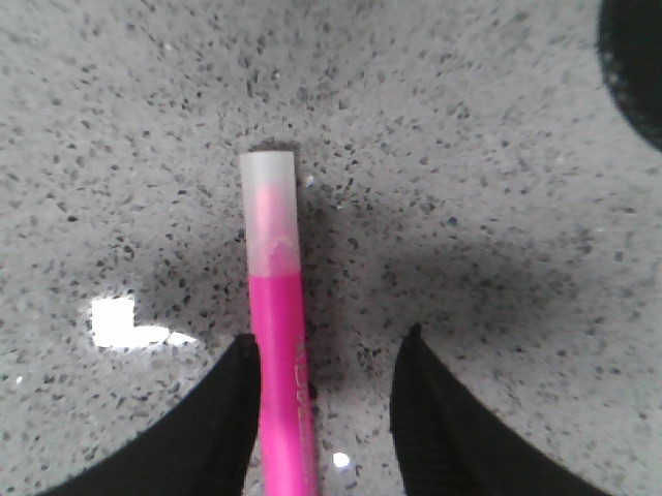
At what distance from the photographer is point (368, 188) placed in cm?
15.7

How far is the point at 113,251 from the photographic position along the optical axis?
0.153 m

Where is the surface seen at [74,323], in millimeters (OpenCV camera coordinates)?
(-77, 29, 154)

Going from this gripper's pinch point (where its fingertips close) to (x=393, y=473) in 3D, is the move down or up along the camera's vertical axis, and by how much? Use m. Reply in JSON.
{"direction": "down", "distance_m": 0.046}

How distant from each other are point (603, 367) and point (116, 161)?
0.542ft

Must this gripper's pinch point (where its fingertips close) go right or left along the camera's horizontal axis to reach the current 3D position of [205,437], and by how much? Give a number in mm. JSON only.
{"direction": "left", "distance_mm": 18}

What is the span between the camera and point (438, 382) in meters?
0.092

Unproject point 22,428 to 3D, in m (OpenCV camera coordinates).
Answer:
(-0.093, 0.060, 0.155)

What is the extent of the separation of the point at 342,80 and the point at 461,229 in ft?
0.194

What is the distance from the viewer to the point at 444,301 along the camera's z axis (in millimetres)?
161

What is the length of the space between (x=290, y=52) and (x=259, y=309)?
77mm

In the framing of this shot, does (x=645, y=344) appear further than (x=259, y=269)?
Yes

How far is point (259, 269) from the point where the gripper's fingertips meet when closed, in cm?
4.2

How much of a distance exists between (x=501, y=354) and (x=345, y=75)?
0.100 meters

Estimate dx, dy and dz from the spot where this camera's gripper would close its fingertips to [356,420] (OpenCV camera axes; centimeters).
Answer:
(0.8, 2.8, 4.6)

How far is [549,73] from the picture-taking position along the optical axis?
0.159 m

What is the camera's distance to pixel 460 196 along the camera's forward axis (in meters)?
0.159

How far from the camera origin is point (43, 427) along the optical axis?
155mm

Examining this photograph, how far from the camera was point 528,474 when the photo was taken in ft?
0.219

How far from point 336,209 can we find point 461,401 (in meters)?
0.082

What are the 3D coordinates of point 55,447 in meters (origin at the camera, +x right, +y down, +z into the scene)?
(-0.084, 0.067, 0.156)

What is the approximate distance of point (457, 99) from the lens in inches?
6.19

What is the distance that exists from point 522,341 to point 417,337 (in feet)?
0.112
